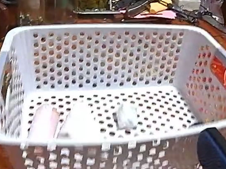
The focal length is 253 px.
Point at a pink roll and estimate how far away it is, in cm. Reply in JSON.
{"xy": [42, 122], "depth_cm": 32.5}
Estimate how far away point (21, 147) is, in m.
0.195
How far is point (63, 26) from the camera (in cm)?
36.6
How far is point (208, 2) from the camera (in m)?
0.947
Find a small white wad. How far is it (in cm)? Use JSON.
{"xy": [126, 117], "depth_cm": 34.8}
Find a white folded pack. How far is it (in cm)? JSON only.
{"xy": [80, 122], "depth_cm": 33.6}
